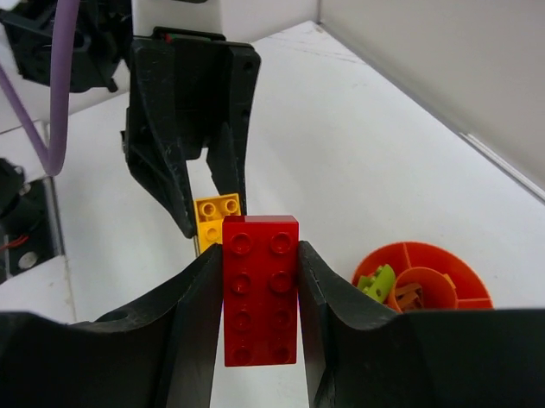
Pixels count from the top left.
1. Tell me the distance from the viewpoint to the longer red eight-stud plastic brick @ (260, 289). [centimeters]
14.1 cm
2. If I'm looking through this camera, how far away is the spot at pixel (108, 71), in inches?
11.5 in
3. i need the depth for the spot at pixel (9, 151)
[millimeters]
727 mm
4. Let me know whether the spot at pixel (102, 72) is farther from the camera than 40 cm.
no
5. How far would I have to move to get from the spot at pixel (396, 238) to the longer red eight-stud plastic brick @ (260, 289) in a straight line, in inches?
16.3 in
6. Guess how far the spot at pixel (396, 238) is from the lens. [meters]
0.508 m
